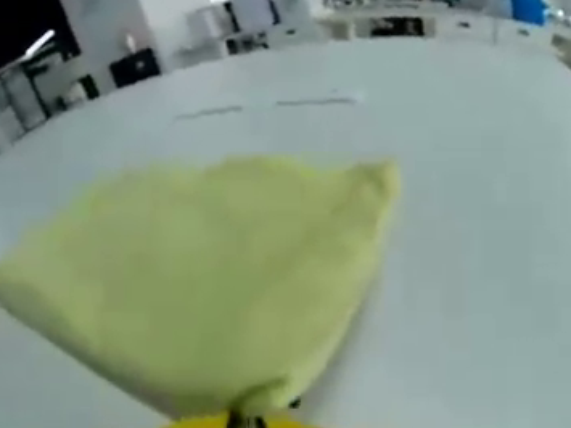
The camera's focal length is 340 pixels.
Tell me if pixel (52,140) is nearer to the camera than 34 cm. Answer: no
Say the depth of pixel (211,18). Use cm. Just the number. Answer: 228.2
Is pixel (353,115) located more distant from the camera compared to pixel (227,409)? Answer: yes
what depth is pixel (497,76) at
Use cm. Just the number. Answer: 45.0
